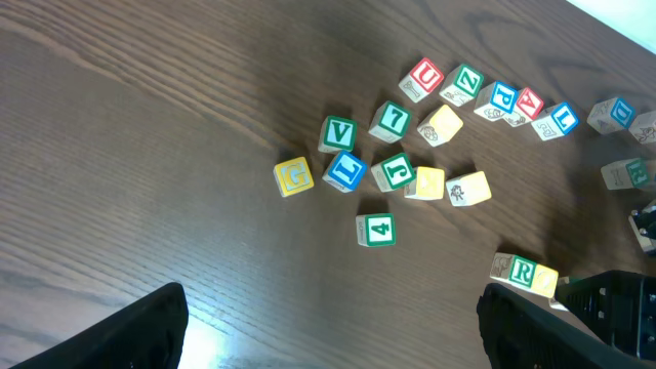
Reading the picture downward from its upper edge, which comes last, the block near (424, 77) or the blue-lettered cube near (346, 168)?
the blue-lettered cube

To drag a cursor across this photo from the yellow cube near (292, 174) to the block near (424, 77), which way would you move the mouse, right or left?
right

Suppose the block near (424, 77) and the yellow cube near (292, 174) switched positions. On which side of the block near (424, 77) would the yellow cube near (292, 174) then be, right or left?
right

